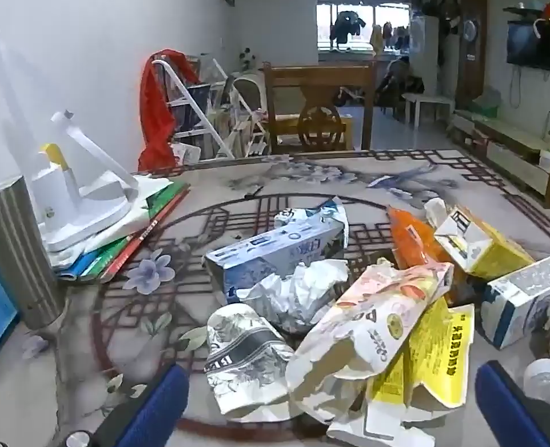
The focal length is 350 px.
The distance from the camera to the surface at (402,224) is 30 centimeters.
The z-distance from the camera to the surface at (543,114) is 240 centimeters.
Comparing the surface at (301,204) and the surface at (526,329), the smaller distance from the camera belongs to the surface at (526,329).
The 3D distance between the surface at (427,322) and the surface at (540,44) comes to 339 centimeters.
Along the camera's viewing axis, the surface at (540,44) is 218 centimeters out.
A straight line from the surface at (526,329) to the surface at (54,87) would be 91 centimeters long.
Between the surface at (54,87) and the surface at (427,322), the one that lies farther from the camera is the surface at (54,87).
